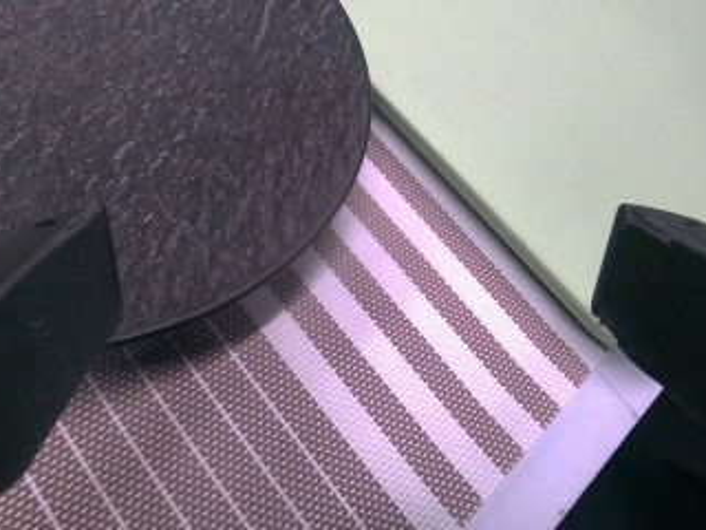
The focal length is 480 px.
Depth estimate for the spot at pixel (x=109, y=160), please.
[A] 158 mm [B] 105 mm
A
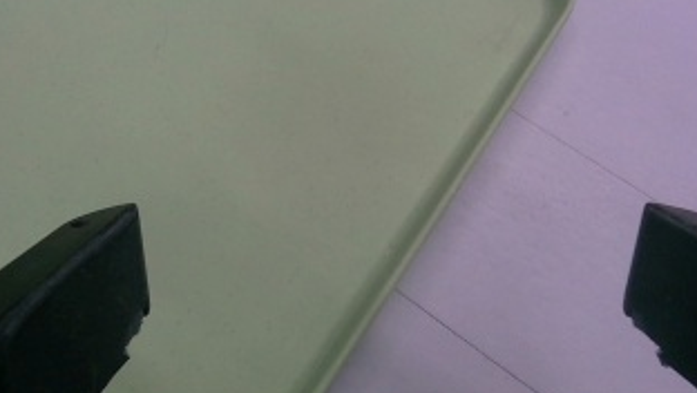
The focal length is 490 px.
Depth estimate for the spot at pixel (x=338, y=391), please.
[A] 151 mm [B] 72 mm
A
